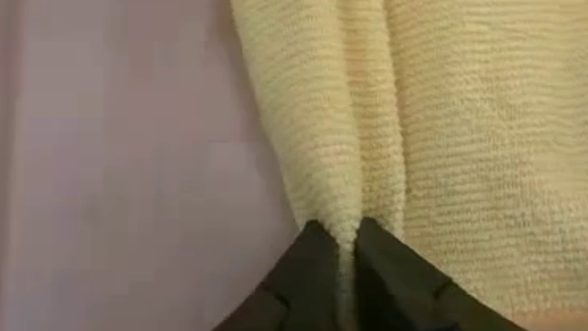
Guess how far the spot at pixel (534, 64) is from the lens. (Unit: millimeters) 113
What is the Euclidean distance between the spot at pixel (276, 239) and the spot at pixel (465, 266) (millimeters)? 39
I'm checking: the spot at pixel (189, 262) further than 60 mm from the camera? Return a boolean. true
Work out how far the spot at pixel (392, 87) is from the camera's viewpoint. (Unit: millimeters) 109
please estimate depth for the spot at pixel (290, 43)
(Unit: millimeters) 105
